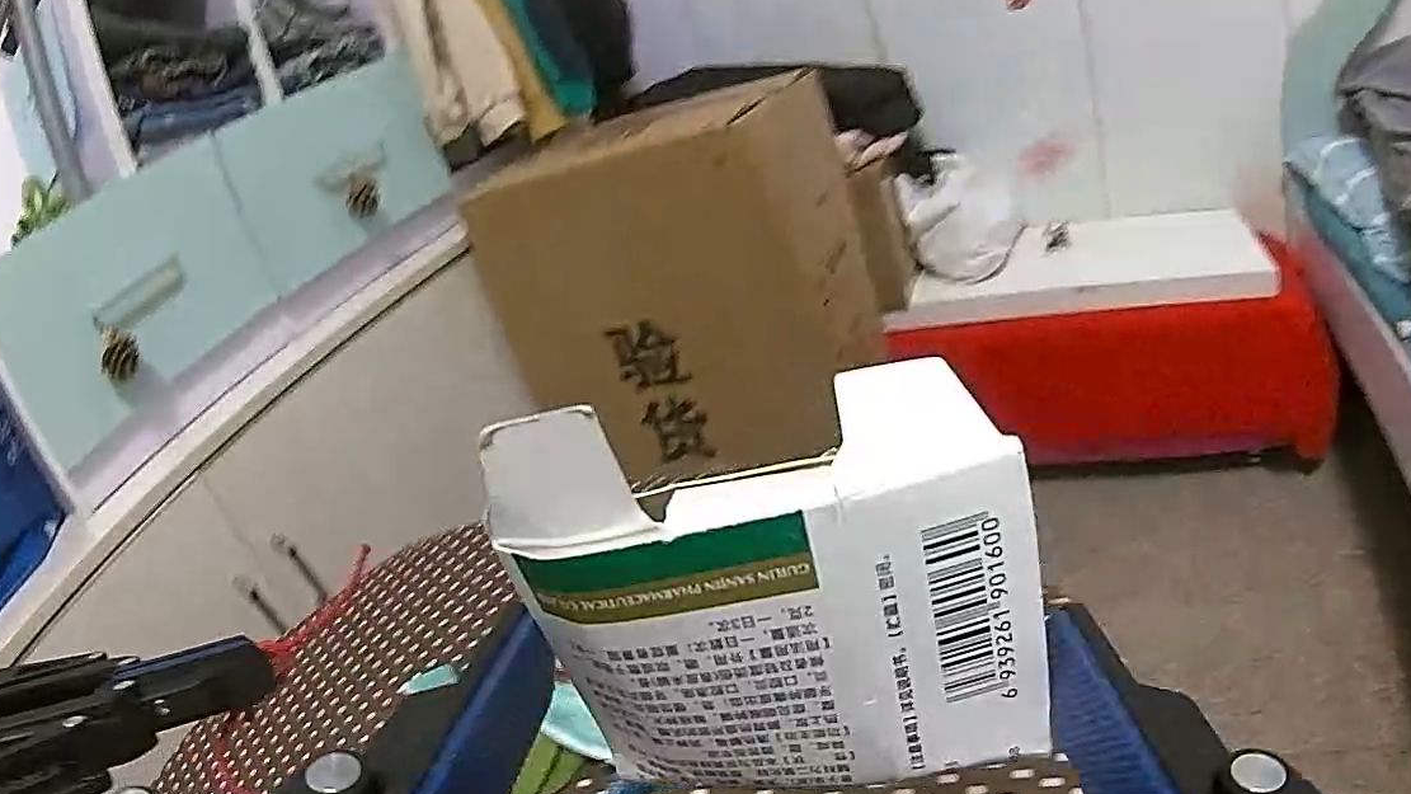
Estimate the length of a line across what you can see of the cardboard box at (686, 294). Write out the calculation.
Physical size ≈ 52.5 cm
Edge pixels: (510, 341), (860, 249)
Apparent size = √((860 - 510)² + (341 - 249)²) = 362 px
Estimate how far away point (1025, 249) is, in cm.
140.7
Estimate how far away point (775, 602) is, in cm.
10.3
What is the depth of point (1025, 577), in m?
0.10
